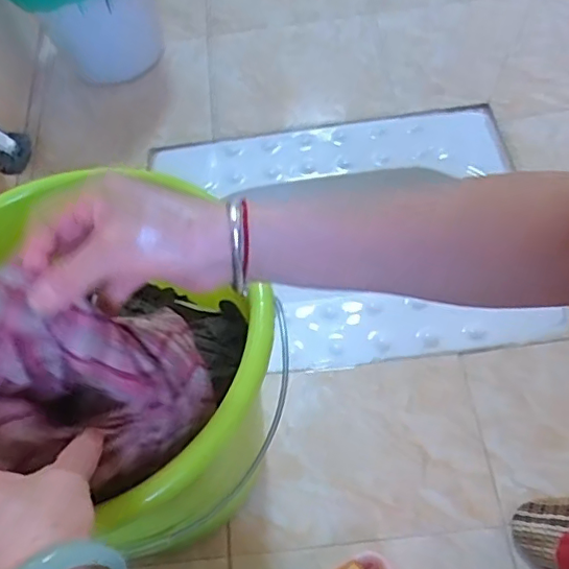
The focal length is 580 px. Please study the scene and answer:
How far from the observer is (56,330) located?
343 mm

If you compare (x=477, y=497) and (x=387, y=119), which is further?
(x=387, y=119)

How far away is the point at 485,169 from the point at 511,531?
54.1cm

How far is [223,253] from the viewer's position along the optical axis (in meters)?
0.315

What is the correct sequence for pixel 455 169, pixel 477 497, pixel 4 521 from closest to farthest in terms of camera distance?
pixel 4 521, pixel 477 497, pixel 455 169

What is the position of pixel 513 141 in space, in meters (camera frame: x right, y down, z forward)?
(0.369, -0.230, 0.954)

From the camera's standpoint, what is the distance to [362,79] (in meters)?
0.968

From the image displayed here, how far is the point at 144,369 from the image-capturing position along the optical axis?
371 mm

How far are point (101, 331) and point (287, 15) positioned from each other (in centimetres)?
87.0

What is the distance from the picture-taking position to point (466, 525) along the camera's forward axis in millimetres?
618

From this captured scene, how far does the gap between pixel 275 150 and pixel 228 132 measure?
0.093m

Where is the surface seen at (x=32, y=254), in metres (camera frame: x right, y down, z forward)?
(-0.143, -0.017, 0.333)

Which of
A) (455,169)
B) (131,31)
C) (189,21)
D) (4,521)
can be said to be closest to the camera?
(4,521)

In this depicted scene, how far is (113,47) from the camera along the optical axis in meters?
1.030

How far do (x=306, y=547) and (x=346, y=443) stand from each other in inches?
4.87

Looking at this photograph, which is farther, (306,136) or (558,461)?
(306,136)

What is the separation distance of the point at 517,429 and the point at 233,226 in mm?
498

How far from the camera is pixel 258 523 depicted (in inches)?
24.81

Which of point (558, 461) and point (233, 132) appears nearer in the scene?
point (558, 461)

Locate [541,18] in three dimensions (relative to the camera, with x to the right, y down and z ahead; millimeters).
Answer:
(456, -471, 1059)

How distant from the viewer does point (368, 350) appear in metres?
0.740

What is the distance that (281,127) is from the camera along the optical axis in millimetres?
963

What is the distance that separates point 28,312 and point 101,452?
3.72 inches
